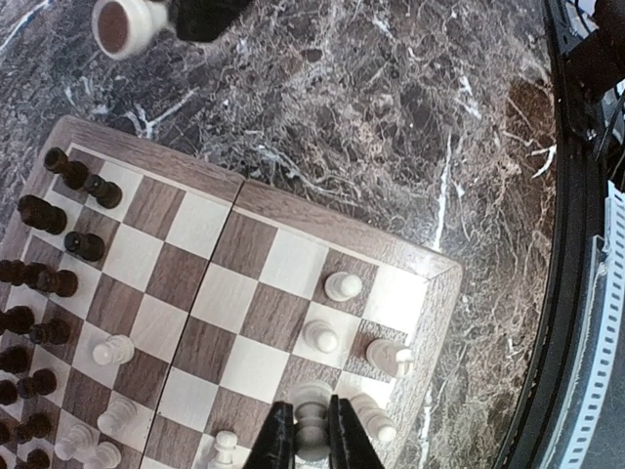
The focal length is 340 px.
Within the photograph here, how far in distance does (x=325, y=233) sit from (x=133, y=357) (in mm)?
129

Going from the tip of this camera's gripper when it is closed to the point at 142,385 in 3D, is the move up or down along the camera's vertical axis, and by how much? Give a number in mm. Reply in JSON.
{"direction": "down", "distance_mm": 29}

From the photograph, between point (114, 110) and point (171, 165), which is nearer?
point (171, 165)

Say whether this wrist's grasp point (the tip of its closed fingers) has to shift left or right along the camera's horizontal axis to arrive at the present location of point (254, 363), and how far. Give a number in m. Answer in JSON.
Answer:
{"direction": "left", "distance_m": 0.029}

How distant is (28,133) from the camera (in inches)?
7.98

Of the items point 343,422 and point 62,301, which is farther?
point 62,301

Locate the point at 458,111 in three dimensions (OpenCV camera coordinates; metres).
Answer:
(0.126, -0.101, 0.242)

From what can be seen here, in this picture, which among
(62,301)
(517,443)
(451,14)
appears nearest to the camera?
(62,301)

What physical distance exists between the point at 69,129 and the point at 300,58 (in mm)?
177

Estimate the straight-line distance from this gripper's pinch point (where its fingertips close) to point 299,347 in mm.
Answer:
80

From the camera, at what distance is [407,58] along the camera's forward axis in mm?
247

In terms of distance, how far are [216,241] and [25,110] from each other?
0.224 metres

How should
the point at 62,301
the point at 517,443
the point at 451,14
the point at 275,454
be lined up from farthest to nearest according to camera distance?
the point at 451,14
the point at 517,443
the point at 62,301
the point at 275,454

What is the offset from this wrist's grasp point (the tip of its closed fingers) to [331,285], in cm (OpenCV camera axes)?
(1.1, -2.8, 7.9)

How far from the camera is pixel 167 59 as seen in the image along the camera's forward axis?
0.225 m

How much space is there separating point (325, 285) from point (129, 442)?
14.8cm

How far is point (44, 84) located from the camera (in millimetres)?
212

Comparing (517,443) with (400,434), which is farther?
(517,443)

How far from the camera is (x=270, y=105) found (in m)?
0.225

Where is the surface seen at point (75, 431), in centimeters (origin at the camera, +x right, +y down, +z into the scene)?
(-13.3, 11.3, 14.0)

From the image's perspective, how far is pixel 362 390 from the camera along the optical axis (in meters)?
0.171

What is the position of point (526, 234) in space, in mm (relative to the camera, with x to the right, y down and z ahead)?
(178, -1, 228)

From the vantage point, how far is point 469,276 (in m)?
0.216

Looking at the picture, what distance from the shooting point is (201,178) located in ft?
0.600

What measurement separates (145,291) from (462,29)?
0.352m

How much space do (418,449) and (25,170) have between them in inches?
14.11

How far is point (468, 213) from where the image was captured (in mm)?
225
